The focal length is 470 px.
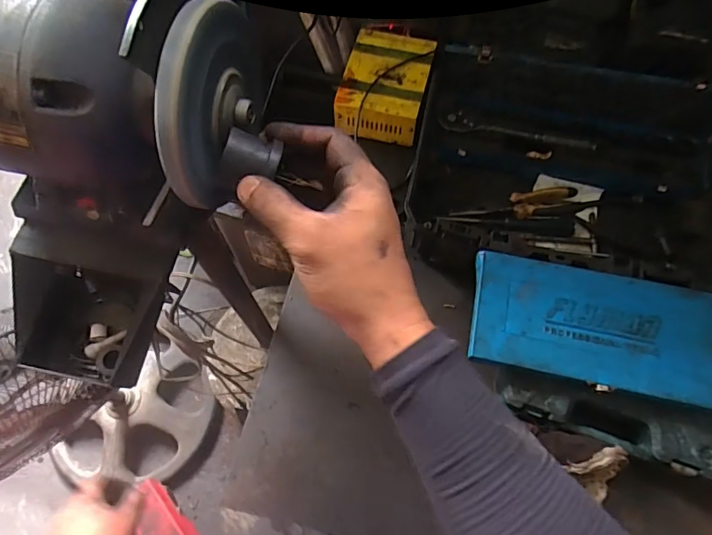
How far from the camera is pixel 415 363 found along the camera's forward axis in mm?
289

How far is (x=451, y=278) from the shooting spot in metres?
0.69

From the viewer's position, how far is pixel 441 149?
784mm

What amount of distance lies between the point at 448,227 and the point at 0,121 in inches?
19.74

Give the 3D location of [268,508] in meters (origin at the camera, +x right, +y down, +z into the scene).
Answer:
(-0.113, 0.310, 0.610)

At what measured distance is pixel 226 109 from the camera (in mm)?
329

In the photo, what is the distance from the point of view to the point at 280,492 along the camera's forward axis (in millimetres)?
612

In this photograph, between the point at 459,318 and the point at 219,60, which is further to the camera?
the point at 459,318

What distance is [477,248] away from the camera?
65.1 centimetres

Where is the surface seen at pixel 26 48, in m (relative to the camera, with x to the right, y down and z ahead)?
(-0.197, -0.131, 0.283)

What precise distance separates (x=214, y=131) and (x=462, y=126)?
527mm

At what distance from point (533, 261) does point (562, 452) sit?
0.24 m

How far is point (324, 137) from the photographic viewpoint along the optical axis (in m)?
0.33

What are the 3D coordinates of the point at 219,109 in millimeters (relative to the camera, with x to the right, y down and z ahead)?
(-93, -108, 323)

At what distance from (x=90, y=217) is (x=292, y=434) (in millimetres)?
374

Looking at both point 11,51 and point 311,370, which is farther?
point 311,370

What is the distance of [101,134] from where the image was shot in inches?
12.48

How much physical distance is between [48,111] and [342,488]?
0.53m

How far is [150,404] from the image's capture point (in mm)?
1334

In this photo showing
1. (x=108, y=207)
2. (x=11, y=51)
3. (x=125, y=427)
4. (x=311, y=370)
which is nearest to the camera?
(x=11, y=51)

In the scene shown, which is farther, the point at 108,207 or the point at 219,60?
the point at 108,207

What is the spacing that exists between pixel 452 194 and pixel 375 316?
21.14 inches

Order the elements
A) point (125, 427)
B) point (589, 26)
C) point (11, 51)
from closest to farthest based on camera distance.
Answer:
point (11, 51) < point (589, 26) < point (125, 427)
